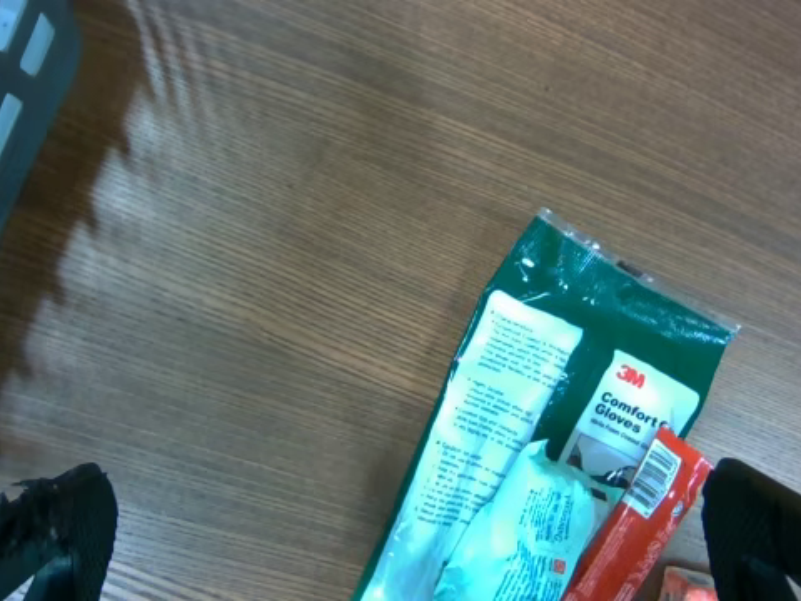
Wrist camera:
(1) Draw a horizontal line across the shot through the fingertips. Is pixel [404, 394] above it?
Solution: yes
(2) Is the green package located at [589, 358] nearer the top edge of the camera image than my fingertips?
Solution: yes
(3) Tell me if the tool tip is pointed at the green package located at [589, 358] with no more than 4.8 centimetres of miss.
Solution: no
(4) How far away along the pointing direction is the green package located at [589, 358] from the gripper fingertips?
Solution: 16.1 centimetres
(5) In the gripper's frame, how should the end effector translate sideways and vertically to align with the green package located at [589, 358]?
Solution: right: 8.4 centimetres, down: 7.3 centimetres
